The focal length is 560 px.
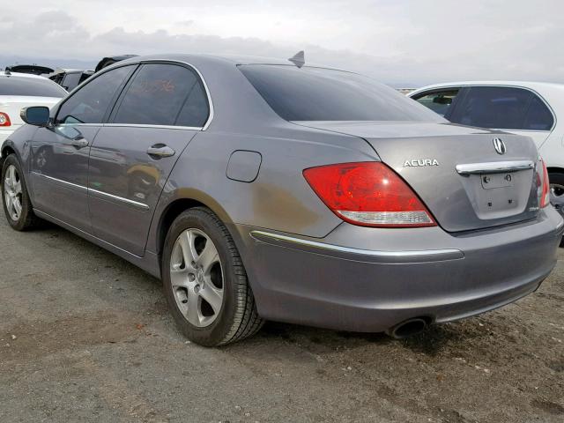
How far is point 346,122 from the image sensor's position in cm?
266

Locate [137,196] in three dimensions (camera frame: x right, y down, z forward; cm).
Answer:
(-82, -9, 314)

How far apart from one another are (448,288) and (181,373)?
1.26 meters

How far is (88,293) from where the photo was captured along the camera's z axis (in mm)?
3521

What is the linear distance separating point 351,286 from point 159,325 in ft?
4.39

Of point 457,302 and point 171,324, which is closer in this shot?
point 457,302

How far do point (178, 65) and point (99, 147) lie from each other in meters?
0.75

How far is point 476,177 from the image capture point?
2.39 m

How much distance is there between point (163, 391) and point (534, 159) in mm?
2074

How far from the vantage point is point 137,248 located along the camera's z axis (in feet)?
10.7

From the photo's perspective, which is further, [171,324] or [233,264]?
[171,324]

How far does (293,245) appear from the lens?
230 centimetres

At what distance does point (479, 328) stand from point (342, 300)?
4.35ft

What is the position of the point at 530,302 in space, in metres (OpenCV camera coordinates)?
(1.65, 0.61, 3.69)

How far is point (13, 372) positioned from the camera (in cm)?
251

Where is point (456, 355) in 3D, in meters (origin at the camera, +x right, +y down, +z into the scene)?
(0.89, 0.74, 2.84)

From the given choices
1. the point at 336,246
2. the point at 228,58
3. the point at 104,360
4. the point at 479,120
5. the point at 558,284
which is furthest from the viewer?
the point at 479,120

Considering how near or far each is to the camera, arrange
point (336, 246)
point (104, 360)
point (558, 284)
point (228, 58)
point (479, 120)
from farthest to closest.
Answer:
1. point (479, 120)
2. point (558, 284)
3. point (228, 58)
4. point (104, 360)
5. point (336, 246)

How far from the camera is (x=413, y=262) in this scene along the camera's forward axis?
2160 mm

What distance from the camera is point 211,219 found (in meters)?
2.66

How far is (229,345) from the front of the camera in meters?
2.84

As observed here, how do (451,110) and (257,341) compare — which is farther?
(451,110)

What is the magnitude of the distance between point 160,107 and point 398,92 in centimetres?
153
